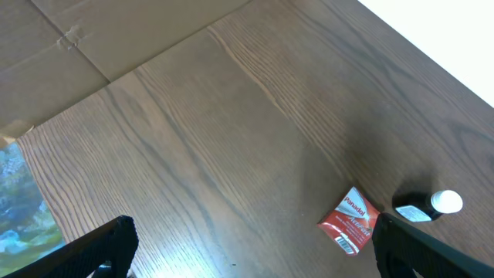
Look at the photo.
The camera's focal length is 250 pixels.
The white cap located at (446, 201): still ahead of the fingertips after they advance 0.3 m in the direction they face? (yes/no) No.
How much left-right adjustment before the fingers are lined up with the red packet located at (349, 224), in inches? 6.3 in right, more or less.
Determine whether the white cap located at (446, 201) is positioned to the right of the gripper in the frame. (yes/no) Yes.
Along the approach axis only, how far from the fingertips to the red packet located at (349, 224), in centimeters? 22.7 cm from the fingertips.
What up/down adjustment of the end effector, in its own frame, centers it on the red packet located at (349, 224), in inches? It's 8.8 in down in the gripper's frame.
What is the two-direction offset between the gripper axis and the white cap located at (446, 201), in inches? Shift 10.6 in right and 6.0 in down.
